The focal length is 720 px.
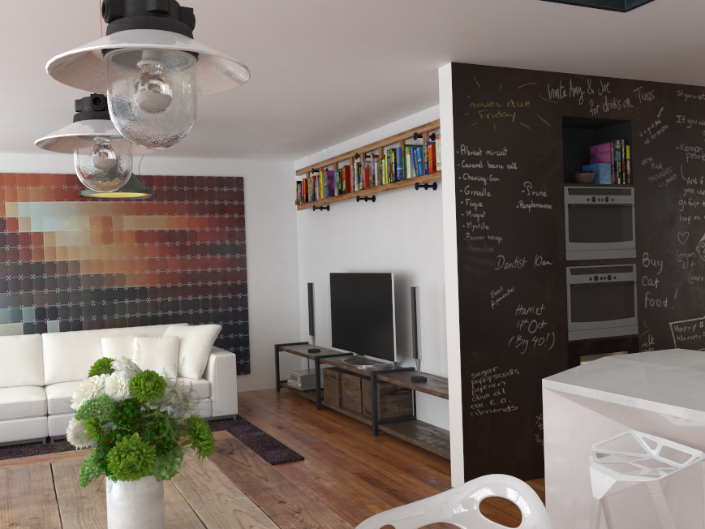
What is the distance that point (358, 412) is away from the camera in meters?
6.05

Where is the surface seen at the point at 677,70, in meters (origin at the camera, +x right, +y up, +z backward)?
(2.05, 1.22, -4.60)

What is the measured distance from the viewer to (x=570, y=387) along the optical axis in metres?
2.79

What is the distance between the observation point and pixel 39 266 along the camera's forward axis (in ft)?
22.6

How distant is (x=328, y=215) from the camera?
7.23 meters

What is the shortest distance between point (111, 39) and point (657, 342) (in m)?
4.49

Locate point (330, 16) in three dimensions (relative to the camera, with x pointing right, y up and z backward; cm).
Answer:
(-10, 114, -333)

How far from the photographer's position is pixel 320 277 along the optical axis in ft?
24.5

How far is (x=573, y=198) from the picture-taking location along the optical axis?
455 centimetres

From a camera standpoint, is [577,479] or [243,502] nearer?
[243,502]

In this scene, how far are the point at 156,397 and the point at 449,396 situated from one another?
2.95m

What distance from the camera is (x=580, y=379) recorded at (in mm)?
2873

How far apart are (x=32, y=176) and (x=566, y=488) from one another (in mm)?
5871

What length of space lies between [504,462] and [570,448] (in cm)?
156

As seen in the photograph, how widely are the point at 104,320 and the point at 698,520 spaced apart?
5962mm

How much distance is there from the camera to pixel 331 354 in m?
6.70

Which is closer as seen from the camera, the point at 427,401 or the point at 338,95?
the point at 338,95

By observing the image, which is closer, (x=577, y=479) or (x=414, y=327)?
(x=577, y=479)

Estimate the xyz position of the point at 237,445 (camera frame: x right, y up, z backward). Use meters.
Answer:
(-0.41, -0.65, -2.56)

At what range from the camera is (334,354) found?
6739mm

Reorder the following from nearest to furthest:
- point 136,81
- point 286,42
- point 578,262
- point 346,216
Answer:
point 136,81 < point 286,42 < point 578,262 < point 346,216

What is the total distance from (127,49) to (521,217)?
342 centimetres

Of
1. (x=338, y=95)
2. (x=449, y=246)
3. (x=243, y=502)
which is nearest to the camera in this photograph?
(x=243, y=502)
